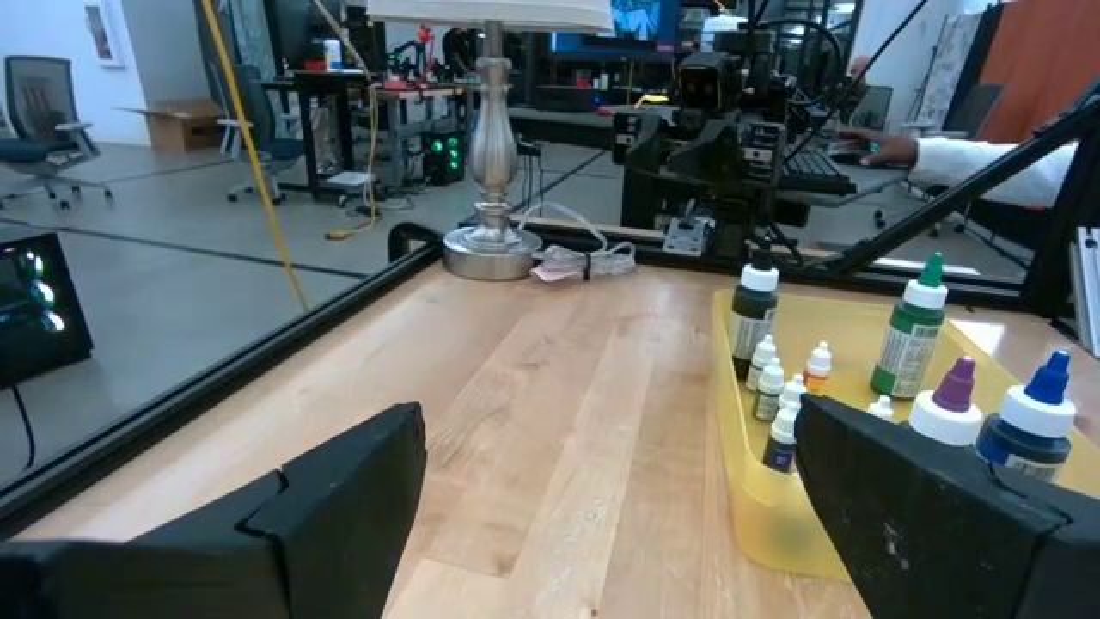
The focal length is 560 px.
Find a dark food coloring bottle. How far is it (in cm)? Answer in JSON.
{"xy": [753, 293], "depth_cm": 44.2}
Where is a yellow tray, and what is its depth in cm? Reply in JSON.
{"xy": [784, 542], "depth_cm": 28.1}
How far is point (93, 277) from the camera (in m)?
2.62
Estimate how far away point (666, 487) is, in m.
0.35
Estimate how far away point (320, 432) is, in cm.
38.9
